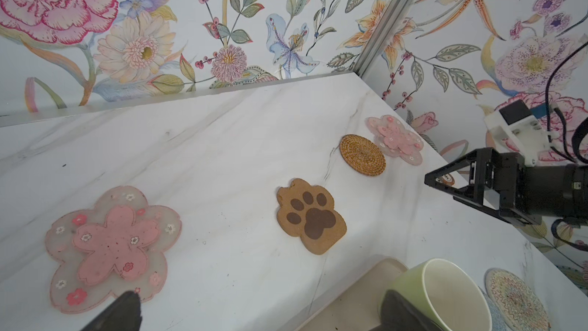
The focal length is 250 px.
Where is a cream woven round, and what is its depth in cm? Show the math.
Location: (361, 154)
Edges: (342, 138), (382, 171)
Apparent size = √((382 − 342)² + (171 − 138)²) = 52 px
True size ≈ 10.8 cm
Distance = focal length × true size / apparent size = 250 × 10.8 / 52 = 51.9 cm
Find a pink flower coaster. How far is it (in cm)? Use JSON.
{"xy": [108, 243], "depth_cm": 31.5}
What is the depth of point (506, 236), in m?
0.51
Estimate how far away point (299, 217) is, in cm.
40.9
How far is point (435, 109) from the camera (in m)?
0.68
